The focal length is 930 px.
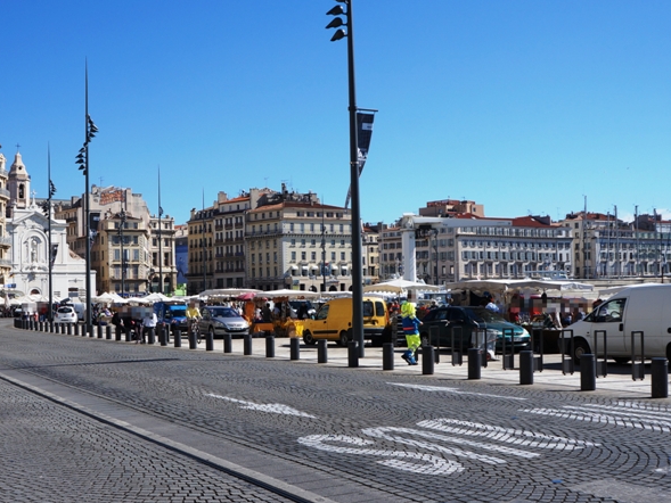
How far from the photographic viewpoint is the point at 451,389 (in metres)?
16.7

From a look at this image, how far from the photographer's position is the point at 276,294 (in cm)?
5095

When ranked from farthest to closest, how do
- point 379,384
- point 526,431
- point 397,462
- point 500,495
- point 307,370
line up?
1. point 307,370
2. point 379,384
3. point 526,431
4. point 397,462
5. point 500,495

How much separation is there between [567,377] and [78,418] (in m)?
10.6

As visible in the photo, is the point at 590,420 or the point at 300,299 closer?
the point at 590,420

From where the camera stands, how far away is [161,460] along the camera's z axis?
9393 millimetres

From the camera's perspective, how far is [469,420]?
12.1 metres

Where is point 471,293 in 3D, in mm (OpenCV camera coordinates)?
(5802, 1797, 40161)

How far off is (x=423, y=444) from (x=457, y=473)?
1744 mm

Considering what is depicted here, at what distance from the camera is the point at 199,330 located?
1719 inches

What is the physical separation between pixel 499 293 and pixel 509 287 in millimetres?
5537

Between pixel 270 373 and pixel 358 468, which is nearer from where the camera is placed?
pixel 358 468

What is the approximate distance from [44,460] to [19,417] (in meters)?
4.08

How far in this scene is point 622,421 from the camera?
39.4 feet

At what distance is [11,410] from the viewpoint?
46.2 feet

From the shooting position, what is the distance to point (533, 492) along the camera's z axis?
7.59 metres

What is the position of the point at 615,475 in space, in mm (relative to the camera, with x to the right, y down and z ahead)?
(2476, 1983, 8285)

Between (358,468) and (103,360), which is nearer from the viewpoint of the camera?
(358,468)

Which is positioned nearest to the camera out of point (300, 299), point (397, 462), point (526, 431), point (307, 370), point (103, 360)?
point (397, 462)

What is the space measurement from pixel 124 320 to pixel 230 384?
84.4 feet

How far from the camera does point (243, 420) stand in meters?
12.4

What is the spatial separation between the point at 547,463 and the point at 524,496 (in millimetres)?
1551

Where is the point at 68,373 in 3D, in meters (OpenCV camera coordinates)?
(-6.24, 2.87, 21.45)
